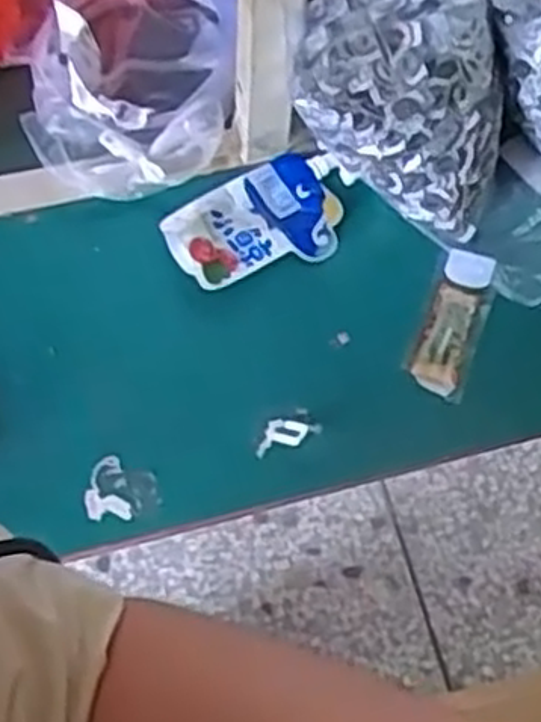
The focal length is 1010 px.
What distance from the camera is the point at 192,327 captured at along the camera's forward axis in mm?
833

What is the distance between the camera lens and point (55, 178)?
888 mm

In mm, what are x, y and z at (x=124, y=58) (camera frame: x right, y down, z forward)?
(-139, -288, 960)

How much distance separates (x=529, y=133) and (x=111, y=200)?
1.212 ft

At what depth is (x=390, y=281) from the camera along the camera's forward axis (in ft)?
2.823

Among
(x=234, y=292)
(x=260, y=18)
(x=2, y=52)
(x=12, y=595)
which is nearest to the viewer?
(x=12, y=595)

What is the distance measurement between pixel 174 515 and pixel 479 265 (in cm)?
33.2

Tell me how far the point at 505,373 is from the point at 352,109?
0.810ft

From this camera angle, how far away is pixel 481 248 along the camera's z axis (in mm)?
870

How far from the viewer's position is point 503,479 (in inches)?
62.82

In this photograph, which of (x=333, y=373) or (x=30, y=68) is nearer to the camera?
(x=333, y=373)

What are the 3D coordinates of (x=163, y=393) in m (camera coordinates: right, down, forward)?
(-0.084, 0.026, 0.806)

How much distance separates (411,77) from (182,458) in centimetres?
34.1

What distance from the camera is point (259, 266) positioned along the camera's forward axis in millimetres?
856

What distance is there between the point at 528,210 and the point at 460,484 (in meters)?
0.801

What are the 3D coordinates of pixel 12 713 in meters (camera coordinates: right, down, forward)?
(-0.070, 0.096, 0.280)

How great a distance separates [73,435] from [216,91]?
1.137ft

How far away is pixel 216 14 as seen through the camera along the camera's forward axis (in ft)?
3.225

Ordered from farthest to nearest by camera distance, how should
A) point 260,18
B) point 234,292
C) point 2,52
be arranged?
point 2,52 > point 234,292 > point 260,18

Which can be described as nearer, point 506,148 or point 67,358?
point 67,358

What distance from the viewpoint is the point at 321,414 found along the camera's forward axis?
807 mm

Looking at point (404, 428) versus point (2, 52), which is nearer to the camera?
point (404, 428)

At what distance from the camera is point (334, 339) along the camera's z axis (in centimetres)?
83.6
